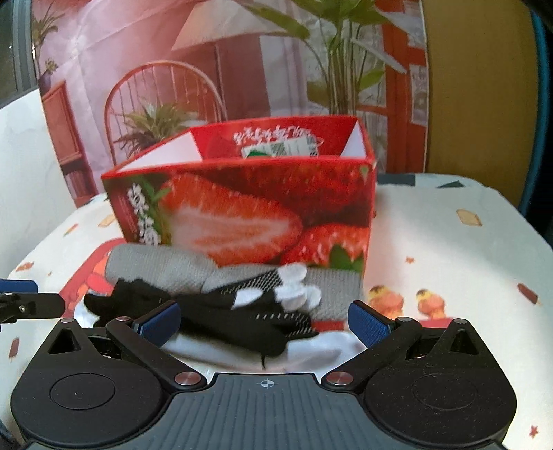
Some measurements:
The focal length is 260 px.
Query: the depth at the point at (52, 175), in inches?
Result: 33.0
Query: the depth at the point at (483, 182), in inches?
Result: 17.4
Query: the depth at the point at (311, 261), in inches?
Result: 9.6
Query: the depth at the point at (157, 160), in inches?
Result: 14.1
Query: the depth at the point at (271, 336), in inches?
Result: 6.4
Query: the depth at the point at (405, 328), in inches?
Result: 3.1
